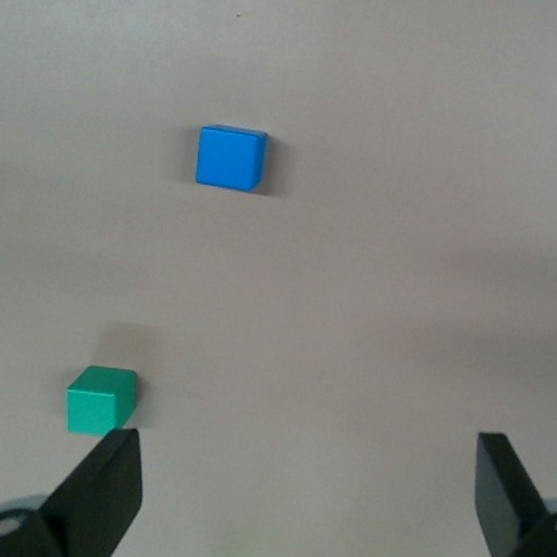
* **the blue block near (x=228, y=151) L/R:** Left.
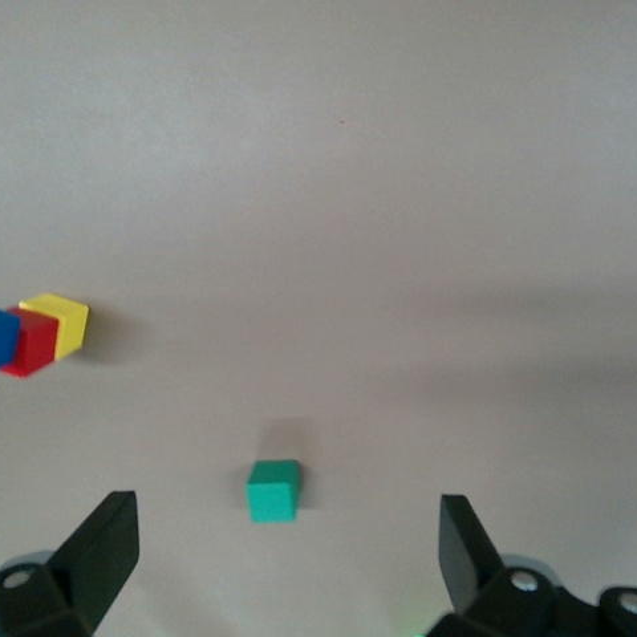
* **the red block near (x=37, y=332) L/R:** Left.
